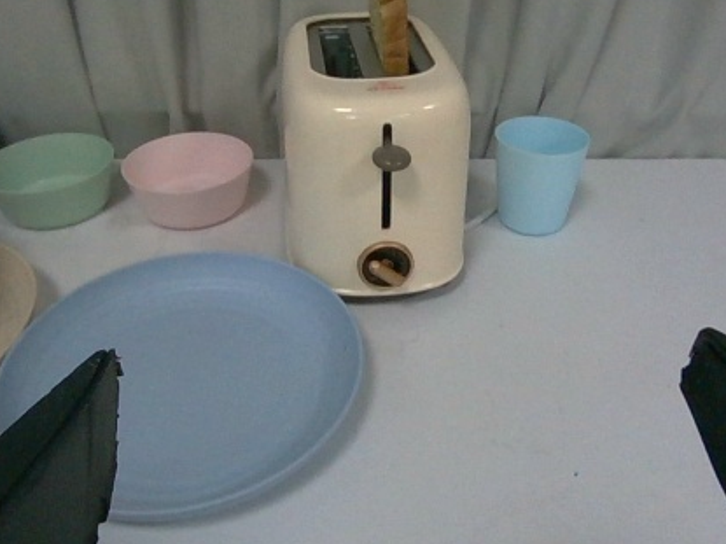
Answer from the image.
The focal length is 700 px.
Am I supposed to move up or down in my camera frame to point at the blue plate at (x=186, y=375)? Shift down.
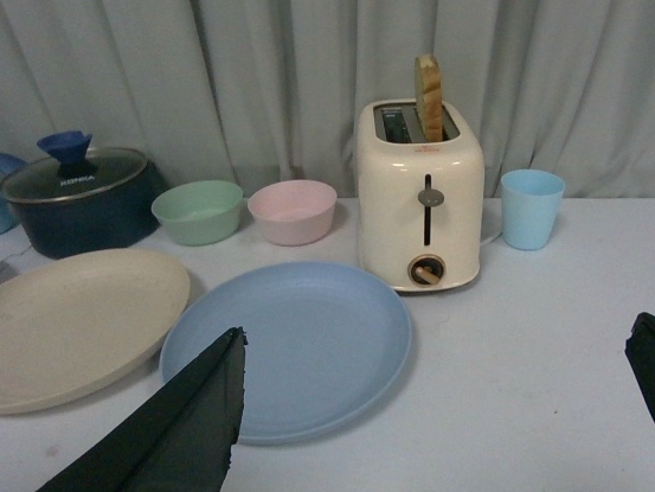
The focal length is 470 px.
Am I supposed to move up or down in my camera frame to point at the blue plate at (x=297, y=344)? Shift down.
